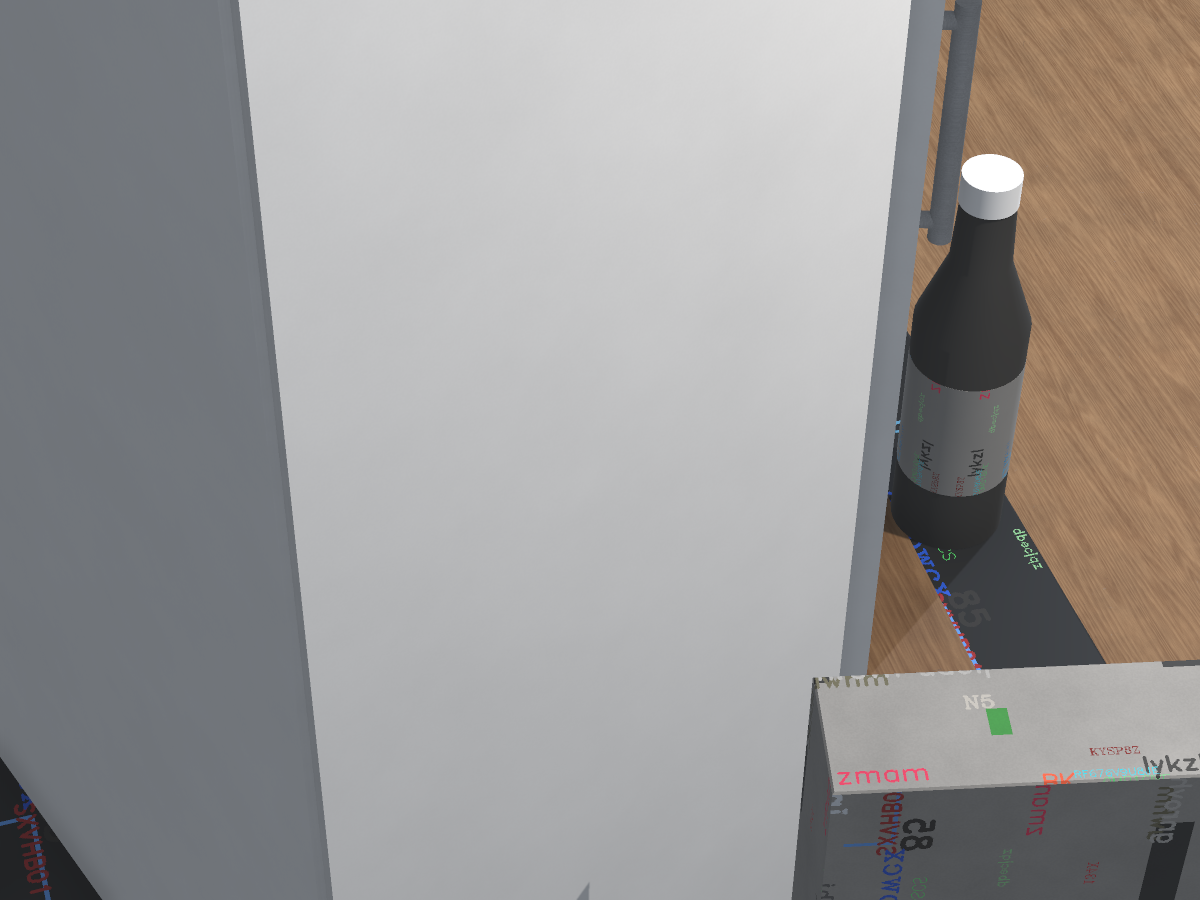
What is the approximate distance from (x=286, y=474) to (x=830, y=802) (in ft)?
0.849

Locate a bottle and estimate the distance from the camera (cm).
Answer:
[965, 370], 132.1 cm

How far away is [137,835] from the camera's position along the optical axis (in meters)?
1.126

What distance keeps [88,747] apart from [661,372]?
391 millimetres

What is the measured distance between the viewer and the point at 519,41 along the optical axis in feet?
2.421

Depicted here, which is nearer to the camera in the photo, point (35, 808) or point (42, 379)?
point (42, 379)

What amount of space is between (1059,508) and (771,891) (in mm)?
1216

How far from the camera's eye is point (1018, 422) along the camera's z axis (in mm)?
2372

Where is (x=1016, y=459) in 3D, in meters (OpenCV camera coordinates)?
(0.370, 0.008, 2.337)

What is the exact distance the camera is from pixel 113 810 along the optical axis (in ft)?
3.754

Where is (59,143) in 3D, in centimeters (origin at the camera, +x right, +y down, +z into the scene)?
(-17.0, -9.6, 82.5)

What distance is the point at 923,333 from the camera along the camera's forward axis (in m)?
1.325

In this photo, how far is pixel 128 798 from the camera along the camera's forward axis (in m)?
1.112

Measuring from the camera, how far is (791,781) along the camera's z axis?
1.085 m

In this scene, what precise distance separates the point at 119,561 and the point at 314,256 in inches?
10.54

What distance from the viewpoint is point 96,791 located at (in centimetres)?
115.7

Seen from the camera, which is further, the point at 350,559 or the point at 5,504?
the point at 5,504

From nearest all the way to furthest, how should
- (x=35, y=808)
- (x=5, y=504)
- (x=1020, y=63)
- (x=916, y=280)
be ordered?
(x=5, y=504)
(x=35, y=808)
(x=916, y=280)
(x=1020, y=63)
